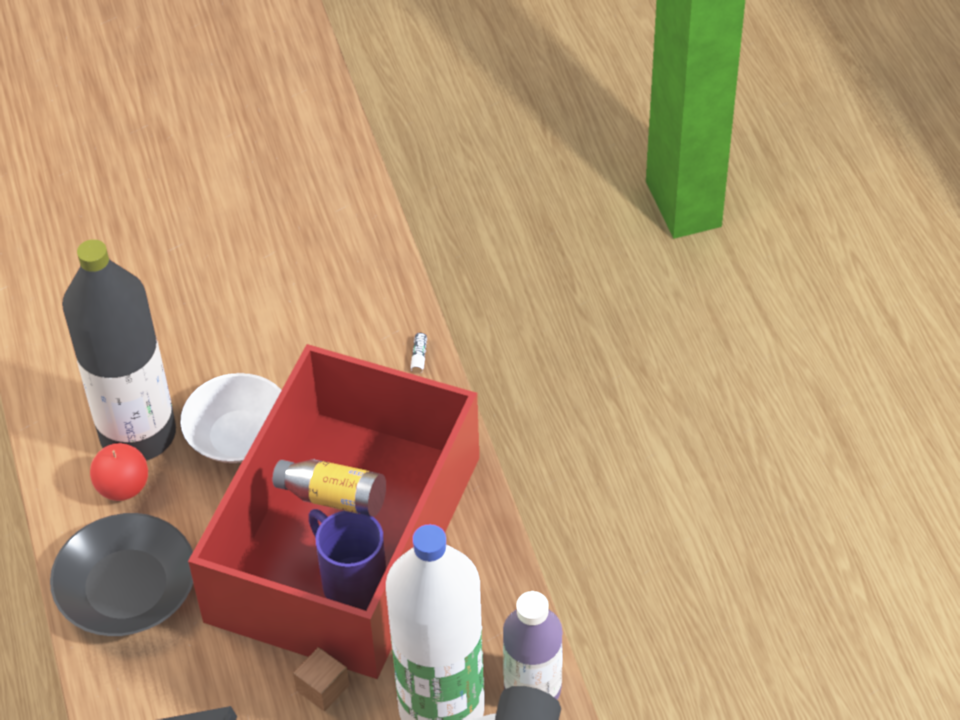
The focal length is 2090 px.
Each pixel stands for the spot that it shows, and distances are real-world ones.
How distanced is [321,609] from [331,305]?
49.9 cm

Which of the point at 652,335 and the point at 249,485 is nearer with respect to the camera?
the point at 249,485

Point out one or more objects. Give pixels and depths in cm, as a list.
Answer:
- bottle (436,631): 194.9 cm

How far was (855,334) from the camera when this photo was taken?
3.412 m

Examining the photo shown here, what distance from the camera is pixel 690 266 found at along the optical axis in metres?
3.509

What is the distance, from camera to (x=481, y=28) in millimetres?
3880

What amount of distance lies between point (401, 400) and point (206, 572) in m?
0.309

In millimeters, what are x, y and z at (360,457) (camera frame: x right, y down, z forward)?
(-134, 109, 2342)

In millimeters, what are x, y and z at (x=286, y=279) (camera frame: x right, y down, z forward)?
(-232, -97, 2510)

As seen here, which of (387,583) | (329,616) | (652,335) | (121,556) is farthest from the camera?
(652,335)

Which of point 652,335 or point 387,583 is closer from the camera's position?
point 387,583

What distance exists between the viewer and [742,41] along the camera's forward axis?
384.3 centimetres

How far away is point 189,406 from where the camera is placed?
2354mm

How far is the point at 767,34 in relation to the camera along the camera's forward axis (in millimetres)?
3853

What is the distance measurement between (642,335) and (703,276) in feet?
0.541

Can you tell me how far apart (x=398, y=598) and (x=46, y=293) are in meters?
0.775

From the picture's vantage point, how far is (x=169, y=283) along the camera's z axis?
2.510 m

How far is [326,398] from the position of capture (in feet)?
7.709
